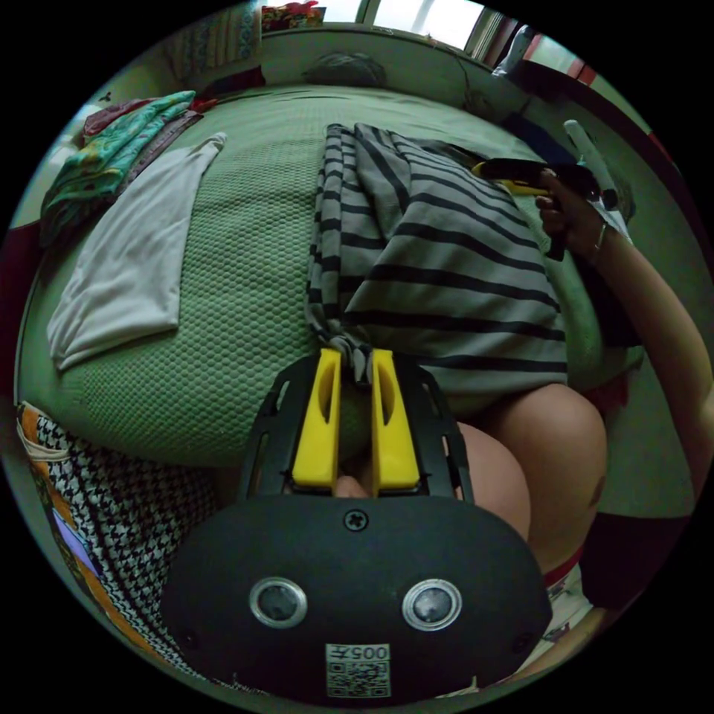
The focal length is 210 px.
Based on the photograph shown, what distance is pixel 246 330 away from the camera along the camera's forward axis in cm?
18.6

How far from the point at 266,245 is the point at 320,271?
0.08m

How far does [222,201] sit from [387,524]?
0.35 m

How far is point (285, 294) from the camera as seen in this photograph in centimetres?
19.6

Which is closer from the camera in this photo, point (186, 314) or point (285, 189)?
point (186, 314)

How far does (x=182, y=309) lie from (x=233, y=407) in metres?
0.12

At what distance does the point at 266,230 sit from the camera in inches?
7.83

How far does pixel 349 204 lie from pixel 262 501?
0.25 meters

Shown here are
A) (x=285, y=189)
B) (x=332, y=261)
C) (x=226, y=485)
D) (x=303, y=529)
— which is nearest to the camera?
(x=303, y=529)

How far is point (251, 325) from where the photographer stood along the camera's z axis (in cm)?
18.8

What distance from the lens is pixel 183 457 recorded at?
0.619 feet

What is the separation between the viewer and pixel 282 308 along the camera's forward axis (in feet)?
0.64

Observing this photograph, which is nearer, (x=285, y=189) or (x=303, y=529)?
(x=303, y=529)

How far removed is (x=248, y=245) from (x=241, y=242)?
10mm

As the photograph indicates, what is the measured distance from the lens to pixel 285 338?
19.3cm

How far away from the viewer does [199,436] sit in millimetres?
177

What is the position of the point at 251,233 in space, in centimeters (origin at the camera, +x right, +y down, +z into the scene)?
(-12.5, -15.0, 19.5)

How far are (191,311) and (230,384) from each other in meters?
0.10

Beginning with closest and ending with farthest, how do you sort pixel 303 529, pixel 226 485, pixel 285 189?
1. pixel 303 529
2. pixel 285 189
3. pixel 226 485

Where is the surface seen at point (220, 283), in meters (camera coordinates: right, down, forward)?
(-0.151, -0.086, 0.187)

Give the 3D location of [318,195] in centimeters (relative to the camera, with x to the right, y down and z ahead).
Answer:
(-5.1, -20.6, 20.4)

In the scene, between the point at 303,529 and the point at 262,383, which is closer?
the point at 303,529

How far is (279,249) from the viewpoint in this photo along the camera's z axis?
0.20 meters
